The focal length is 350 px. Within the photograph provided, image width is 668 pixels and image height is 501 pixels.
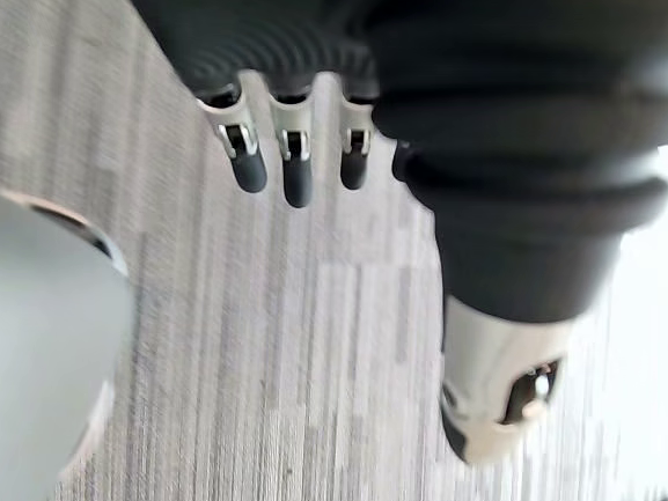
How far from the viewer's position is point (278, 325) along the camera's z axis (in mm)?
649

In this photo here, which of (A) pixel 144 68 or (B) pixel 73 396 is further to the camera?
(A) pixel 144 68

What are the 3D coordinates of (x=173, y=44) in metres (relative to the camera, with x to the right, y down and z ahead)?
(-0.037, -0.047, 0.082)

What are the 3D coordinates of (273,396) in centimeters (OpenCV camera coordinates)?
(-11.1, 27.1, 64.5)

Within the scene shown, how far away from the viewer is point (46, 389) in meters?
0.107

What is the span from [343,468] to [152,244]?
576mm

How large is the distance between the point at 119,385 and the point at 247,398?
202 mm

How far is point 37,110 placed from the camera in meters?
0.481

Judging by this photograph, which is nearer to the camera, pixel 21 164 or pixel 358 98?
pixel 358 98

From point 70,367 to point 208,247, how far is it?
489 mm

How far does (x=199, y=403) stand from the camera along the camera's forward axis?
58.1 centimetres

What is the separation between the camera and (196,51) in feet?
0.275

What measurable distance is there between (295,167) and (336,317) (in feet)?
1.836

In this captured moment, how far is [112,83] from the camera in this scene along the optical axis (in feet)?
1.713

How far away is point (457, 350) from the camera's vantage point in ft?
0.258

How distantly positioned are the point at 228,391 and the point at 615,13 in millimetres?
661

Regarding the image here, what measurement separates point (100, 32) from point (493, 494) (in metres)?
1.312

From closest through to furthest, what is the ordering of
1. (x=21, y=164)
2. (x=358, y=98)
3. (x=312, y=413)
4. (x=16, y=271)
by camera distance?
(x=16, y=271) < (x=358, y=98) < (x=21, y=164) < (x=312, y=413)

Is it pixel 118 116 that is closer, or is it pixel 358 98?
pixel 358 98

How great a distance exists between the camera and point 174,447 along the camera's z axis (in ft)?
1.842

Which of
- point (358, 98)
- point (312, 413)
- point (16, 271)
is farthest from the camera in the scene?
point (312, 413)

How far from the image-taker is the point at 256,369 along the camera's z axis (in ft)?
2.062

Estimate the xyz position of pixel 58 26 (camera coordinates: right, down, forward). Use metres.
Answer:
(-0.382, -0.311, 0.492)
